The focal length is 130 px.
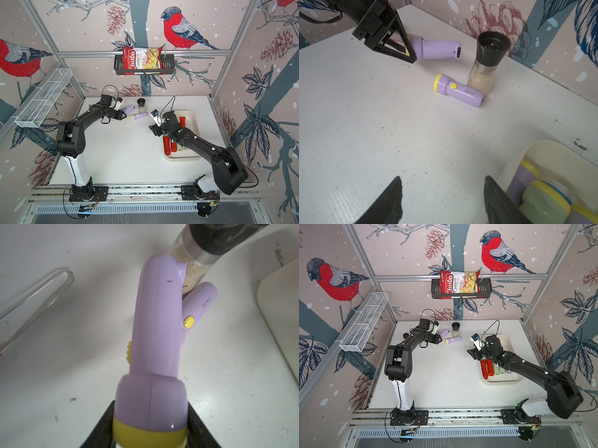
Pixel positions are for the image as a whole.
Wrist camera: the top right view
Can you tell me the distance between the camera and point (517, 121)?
306 millimetres

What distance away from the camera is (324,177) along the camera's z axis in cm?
22.7

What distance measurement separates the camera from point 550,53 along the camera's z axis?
0.378 meters

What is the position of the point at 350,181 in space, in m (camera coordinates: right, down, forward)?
(-0.183, 0.121, 0.226)

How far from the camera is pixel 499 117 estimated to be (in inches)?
12.20

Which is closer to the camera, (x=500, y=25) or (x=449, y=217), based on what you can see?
(x=449, y=217)

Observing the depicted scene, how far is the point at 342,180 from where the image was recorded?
22.7cm

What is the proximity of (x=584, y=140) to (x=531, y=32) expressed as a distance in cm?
29.7

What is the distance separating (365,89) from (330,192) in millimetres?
223

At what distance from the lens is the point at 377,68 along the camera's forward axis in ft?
1.215

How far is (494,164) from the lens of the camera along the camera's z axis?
0.256 meters

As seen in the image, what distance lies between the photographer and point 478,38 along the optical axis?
23.9cm

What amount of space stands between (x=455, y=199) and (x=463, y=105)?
187 millimetres

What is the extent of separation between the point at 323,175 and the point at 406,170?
0.155m

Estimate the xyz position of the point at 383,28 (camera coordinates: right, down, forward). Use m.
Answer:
(-0.106, -0.126, 0.198)

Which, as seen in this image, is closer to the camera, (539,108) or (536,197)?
(536,197)

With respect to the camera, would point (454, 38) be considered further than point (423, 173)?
Yes
